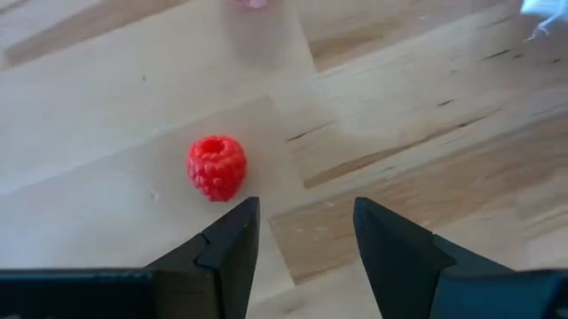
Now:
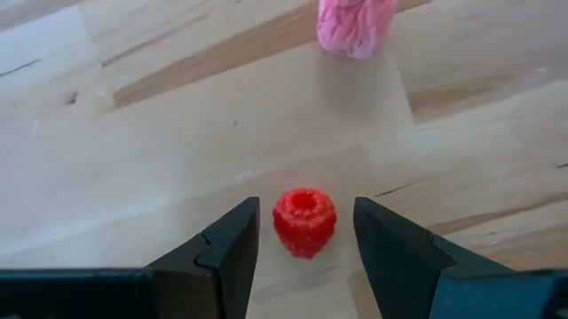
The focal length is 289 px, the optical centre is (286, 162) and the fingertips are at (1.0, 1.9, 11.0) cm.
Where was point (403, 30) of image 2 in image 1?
out of view
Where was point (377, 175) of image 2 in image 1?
[285, 121]
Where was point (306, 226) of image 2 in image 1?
[213, 167]
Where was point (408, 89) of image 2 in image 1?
[309, 38]
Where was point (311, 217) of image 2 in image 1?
[218, 159]
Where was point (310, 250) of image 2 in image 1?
[223, 192]
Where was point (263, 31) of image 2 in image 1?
out of view
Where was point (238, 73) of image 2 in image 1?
[140, 26]
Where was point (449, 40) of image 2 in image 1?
out of view
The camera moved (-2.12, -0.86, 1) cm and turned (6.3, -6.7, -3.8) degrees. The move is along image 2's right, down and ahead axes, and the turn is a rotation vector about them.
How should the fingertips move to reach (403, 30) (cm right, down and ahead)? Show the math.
Same point in image 1: out of view, so can't triangulate
Depth ~ 10.8 cm
Right of the camera = (x - centre x) * depth / focal length = (403 - 286) * 10.8 / 289 = 4.4 cm
Down from the camera = (y - centre y) * depth / focal length = (30 - 162) * 10.8 / 289 = -4.9 cm
Offset = (right, down, depth) - fingertips = (4.4, -4.9, 10.8) - (1.0, 1.9, 11.0) = (3.4, -6.8, -0.2) cm
Between the fingers? no
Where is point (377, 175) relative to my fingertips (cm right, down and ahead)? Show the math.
Same point in image 1: (285, 121)
Lens distortion: small
Without the rotation = (285, 121) rotated by (-6.3, 6.7, 3.8) degrees = (320, 154)
Shift in x = 320 - 377 = -57 px
Pixels from centre = 320 - 286 = 34 px
Depth = (focal length * move right - pixels from centre * move ahead) / shift = (289 * (-2.12) - 34 * 1) / (-57) = (-612.68 - 34) / (-57) = -646.68 / (-57) = 11.3 cm
Right of the camera = (x - centre x) * depth / focal length = (377 - 286) * 11.3 / 289 = 3.6 cm
Down from the camera = (y - centre y) * depth / focal length = (175 - 162) * 11.3 / 289 = 0.5 cm
Offset = (right, down, depth) - fingertips = (3.6, 0.5, 11.3) - (1.0, 1.9, 11.0) = (2.6, -1.4, 0.3) cm
Between the fingers? maybe
